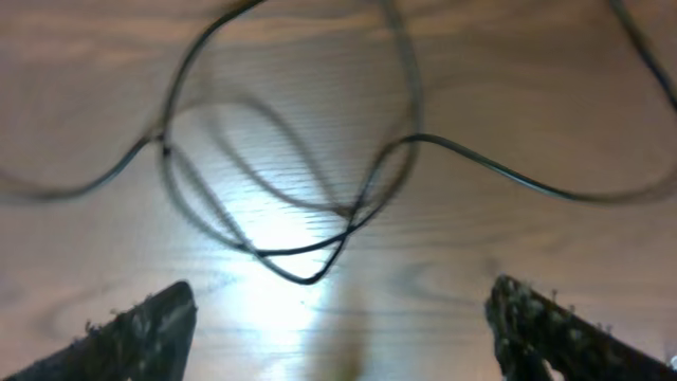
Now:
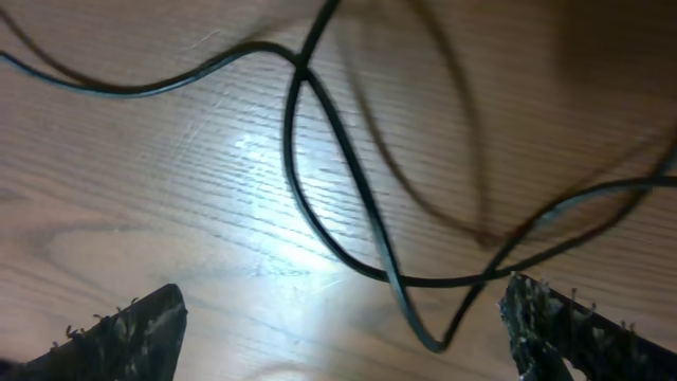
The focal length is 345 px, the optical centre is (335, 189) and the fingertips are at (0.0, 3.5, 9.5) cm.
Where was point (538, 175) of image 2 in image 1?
[351, 159]
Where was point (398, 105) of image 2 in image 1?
[250, 146]
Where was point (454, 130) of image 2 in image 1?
[287, 149]
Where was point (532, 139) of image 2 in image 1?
[334, 140]
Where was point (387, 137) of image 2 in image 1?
[252, 166]
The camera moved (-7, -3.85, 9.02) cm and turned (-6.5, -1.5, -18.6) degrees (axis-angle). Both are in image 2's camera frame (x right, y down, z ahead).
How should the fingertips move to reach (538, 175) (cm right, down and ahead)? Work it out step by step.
Match in image 1: (351, 159)
Lens distortion: small
Corrected for the turn = (351, 159) rotated by (6.5, 1.5, 18.6) degrees = (375, 128)
Disparity in x = 375 - 538 = -163 px
Pixels from centre = 375 - 335 = 40 px
Depth = (focal length * move right - pixels from centre * move ahead) / disparity = (345 * (-7) - 40 * 9.02) / (-163) = (-2415 - 360.8) / (-163) = -2775.8 / (-163) = 17.0 cm
Right of the camera = (x - centre x) * depth / focal length = (538 - 335) * 17.0 / 345 = 10.0 cm
Down from the camera = (y - centre y) * depth / focal length = (175 - 189) * 17.0 / 345 = -0.7 cm
From the fingertips = (right, down, depth) - fingertips = (10.0, -0.7, 17.0) - (0.0, 3.5, 9.5) = (10.0, -4.2, 7.5) cm
Would the fingertips close on that exact spot? no
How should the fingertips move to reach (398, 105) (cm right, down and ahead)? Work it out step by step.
Match in image 1: (250, 146)
Lens distortion: small
Corrected for the turn = (250, 146) rotated by (6.5, 1.5, 18.6) degrees = (282, 82)
Disparity in x = 282 - 398 = -116 px
Pixels from centre = 282 - 335 = -53 px
Depth = (focal length * move right - pixels from centre * move ahead) / disparity = (345 * (-7) - (-53) * 9.02) / (-116) = (-2415 - (-478.06)) / (-116) = -1936.94 / (-116) = 16.7 cm
Right of the camera = (x - centre x) * depth / focal length = (398 - 335) * 16.7 / 345 = 3.0 cm
Down from the camera = (y - centre y) * depth / focal length = (105 - 189) * 16.7 / 345 = -4.1 cm
From the fingertips = (right, down, depth) - fingertips = (3.0, -4.1, 16.7) - (0.0, 3.5, 9.5) = (3.0, -7.6, 7.2) cm
Would the fingertips close on that exact spot? no
